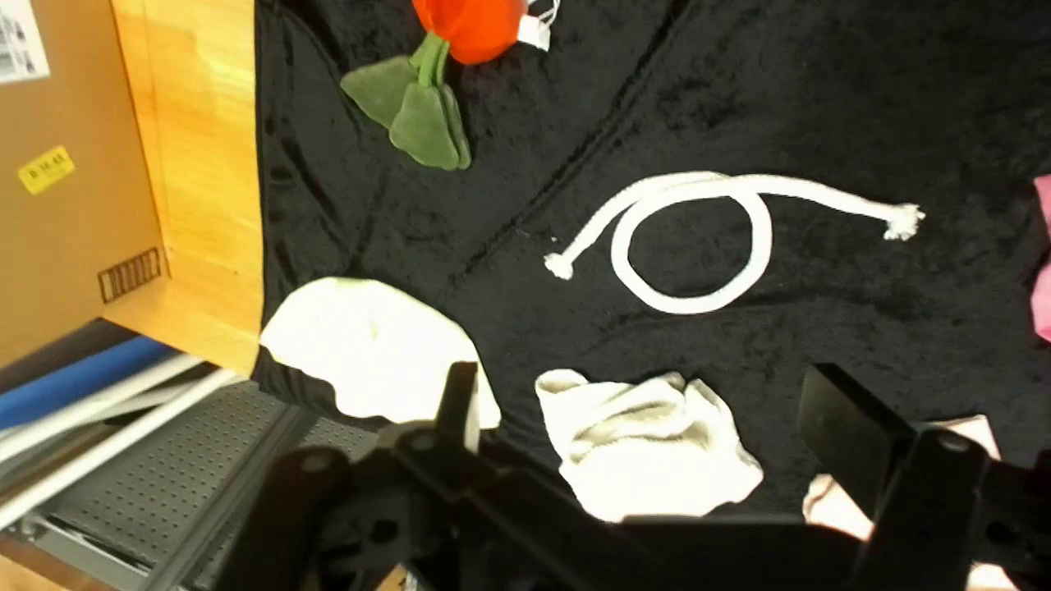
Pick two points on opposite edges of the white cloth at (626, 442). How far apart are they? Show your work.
Actual size: about 17.9 cm
Opposite edges: (554, 447), (737, 435)
Size in the image = sqrt((737 - 554)^2 + (447 - 435)^2) = 183 px
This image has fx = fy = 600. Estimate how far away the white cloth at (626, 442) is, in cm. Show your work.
Depth = focal length * actual size / size in the image = 600 * 17.9 / 183 = 58.7 cm
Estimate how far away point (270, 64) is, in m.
0.548
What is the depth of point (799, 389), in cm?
54.1
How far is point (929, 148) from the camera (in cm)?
42.9
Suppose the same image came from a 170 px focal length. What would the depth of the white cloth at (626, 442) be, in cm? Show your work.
Depth = focal length * actual size / size in the image = 170 * 17.9 / 183 = 16.6 cm
